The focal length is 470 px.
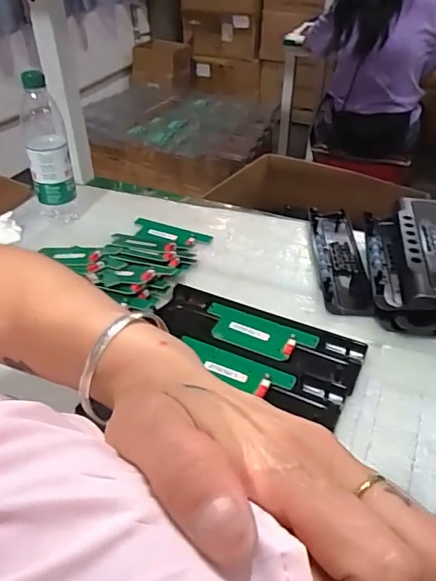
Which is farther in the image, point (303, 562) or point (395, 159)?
point (395, 159)

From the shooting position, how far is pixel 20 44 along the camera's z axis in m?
2.137

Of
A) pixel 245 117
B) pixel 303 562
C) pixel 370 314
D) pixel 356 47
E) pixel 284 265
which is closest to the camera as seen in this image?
pixel 303 562

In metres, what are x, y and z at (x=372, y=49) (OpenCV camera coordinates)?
(0.461, -0.718, 1.418)

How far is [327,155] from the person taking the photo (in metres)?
1.736

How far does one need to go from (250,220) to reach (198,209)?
0.097 m

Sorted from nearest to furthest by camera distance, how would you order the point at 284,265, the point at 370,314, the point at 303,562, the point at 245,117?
the point at 303,562 < the point at 370,314 < the point at 284,265 < the point at 245,117

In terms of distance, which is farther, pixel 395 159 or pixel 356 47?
pixel 395 159

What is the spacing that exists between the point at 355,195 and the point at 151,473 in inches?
62.27

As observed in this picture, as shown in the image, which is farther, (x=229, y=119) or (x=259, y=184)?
(x=229, y=119)

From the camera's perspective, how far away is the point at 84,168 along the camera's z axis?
0.924 meters

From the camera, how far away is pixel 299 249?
722mm

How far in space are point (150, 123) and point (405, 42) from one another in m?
1.087

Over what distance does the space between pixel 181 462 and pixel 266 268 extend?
58.4 centimetres

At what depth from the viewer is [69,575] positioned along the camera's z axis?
0.322 ft

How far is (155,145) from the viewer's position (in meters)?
1.792

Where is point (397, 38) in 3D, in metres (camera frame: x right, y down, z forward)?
(0.546, -0.768, 1.452)

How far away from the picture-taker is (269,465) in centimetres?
13.9

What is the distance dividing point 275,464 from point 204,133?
2.129 metres

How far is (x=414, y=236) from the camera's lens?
0.595 metres

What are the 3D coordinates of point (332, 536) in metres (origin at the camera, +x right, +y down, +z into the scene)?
(0.029, 0.062, 0.120)

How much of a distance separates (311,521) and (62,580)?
6.3cm

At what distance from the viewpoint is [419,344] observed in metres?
0.563
